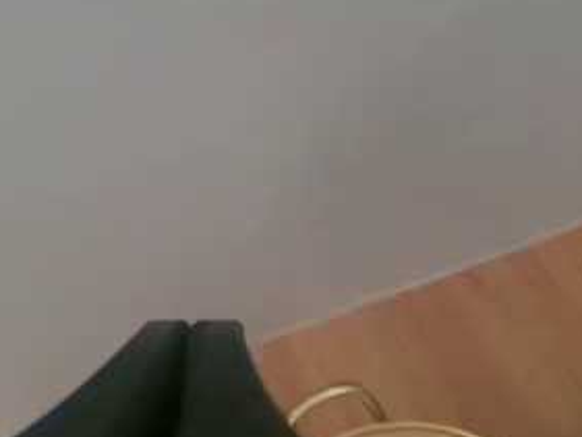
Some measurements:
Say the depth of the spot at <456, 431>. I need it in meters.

About 0.422 meters

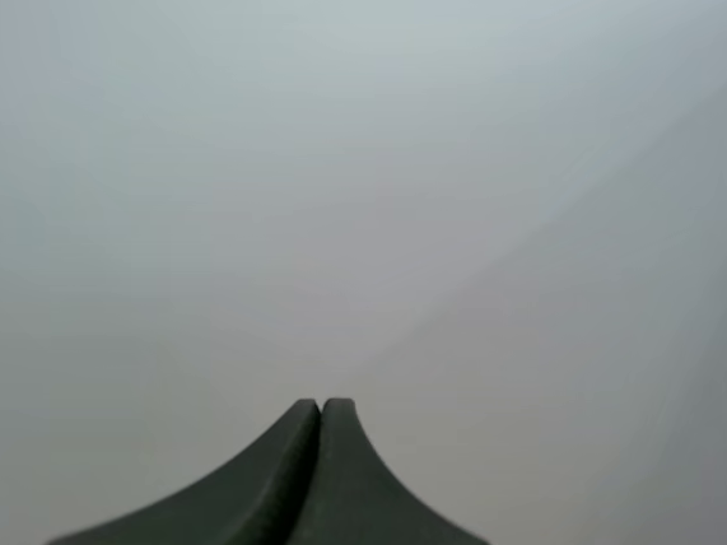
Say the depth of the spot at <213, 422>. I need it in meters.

About 0.361 meters

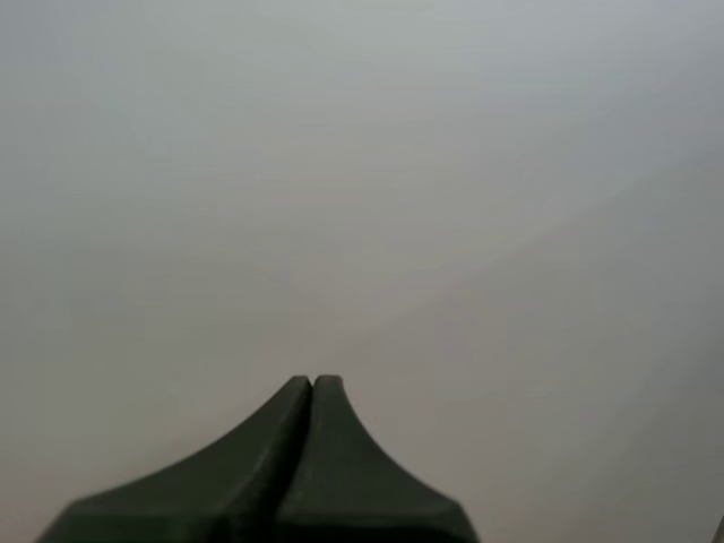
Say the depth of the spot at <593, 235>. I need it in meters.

About 0.367 meters

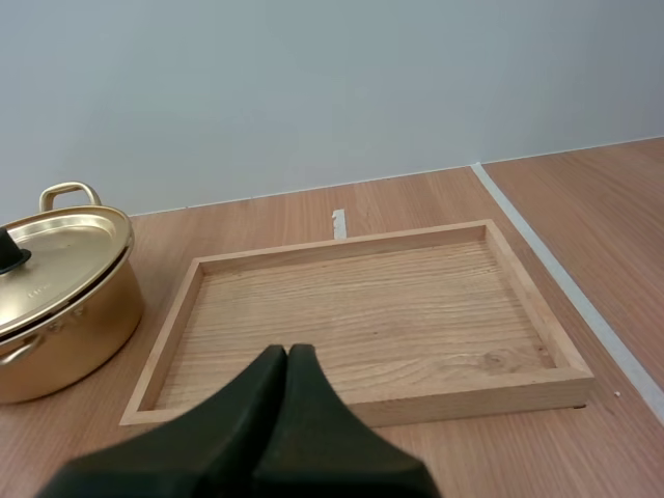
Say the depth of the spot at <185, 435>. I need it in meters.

About 0.062 meters

